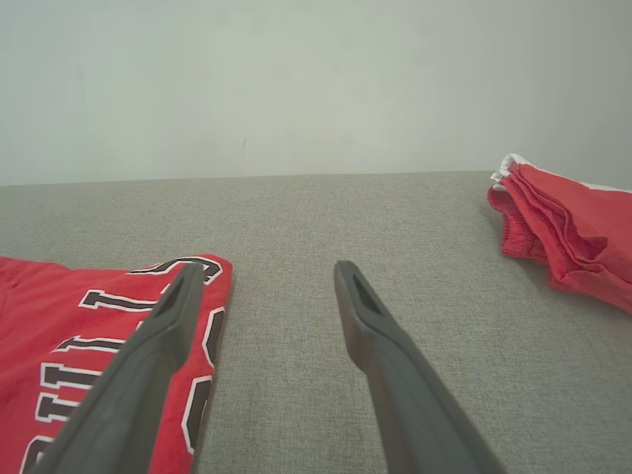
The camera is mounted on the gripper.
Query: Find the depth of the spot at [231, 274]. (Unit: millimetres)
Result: 240 millimetres.
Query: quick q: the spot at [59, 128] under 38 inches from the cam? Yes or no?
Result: Yes.
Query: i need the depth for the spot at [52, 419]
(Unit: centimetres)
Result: 13.8 centimetres.
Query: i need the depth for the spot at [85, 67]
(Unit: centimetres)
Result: 51.8 centimetres.
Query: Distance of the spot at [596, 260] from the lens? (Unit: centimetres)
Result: 22.0 centimetres.
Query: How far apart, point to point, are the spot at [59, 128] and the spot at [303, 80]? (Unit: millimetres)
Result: 452 millimetres.
